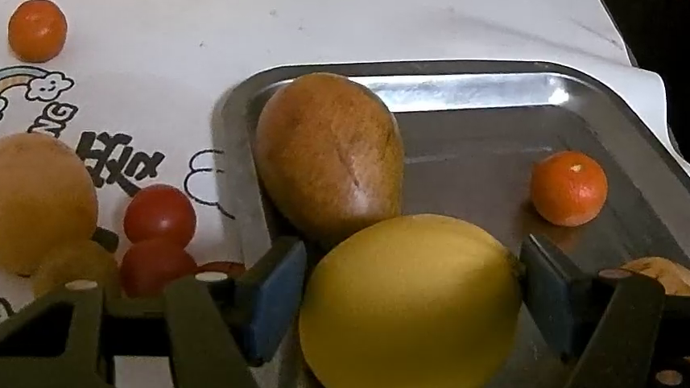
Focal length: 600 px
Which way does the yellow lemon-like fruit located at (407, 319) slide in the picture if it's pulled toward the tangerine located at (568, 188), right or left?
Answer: right
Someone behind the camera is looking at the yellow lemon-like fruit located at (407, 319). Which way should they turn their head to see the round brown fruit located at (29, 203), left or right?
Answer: left
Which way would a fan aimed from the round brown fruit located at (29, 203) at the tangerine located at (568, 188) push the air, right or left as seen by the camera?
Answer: right
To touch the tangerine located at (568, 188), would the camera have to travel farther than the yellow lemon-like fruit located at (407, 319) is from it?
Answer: yes
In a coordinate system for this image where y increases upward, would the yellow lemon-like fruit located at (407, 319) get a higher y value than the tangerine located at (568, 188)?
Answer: no
